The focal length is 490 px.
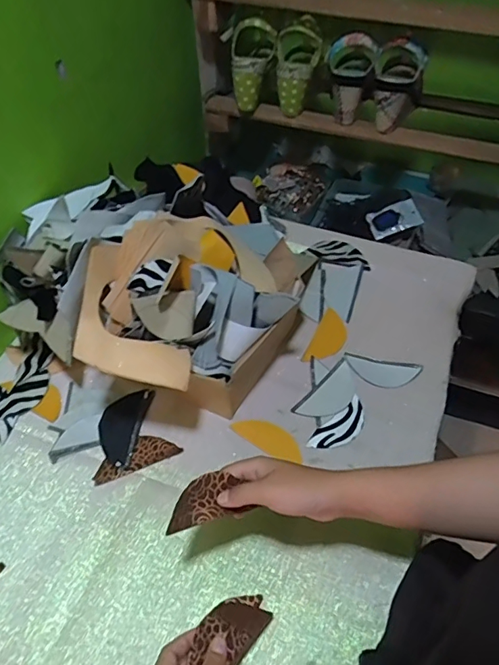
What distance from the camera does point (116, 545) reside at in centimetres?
54.8

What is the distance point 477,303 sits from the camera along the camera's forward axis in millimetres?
924

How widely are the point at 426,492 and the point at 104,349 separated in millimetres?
338

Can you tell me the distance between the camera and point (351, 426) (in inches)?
25.09

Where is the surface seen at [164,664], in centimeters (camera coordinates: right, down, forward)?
(-7.3, 28.6, 42.2)

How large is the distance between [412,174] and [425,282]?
528 mm

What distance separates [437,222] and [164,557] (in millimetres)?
817

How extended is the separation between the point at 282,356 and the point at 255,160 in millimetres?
735

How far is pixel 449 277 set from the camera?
0.78m

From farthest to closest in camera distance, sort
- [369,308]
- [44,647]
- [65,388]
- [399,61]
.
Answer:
[399,61] > [369,308] > [65,388] > [44,647]

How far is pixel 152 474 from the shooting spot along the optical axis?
60.1cm

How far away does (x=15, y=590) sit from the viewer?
20.35 inches

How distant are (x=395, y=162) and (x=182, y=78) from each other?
55.2 centimetres

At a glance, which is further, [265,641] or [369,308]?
[369,308]

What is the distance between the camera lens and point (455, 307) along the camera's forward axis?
2.499 feet

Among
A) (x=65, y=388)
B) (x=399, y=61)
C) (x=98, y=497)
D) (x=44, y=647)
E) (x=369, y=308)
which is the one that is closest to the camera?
(x=44, y=647)

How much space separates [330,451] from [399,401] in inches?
4.95

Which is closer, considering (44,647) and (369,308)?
(44,647)

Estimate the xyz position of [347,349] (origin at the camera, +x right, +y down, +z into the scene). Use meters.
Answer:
(0.144, 0.025, 0.716)

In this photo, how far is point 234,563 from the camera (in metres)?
0.54

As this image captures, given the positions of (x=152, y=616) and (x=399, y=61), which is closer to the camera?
(x=152, y=616)

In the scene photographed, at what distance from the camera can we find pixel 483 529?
40.3 centimetres

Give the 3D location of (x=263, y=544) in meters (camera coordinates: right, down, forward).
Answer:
(0.016, 0.238, 0.550)
